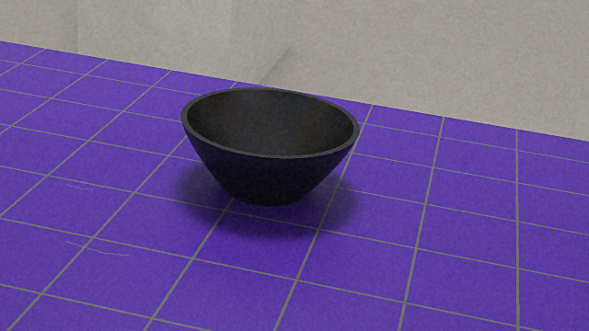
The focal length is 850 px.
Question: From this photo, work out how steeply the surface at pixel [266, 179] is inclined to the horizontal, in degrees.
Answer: 59°

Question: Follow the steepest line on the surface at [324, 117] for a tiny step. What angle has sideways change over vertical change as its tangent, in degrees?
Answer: 26°

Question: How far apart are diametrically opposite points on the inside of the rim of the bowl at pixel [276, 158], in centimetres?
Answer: 8.8 cm

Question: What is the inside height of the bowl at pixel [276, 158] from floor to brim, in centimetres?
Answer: 3.6 cm

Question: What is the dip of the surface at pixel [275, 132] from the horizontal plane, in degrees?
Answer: 56°

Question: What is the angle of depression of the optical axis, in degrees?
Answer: 26°

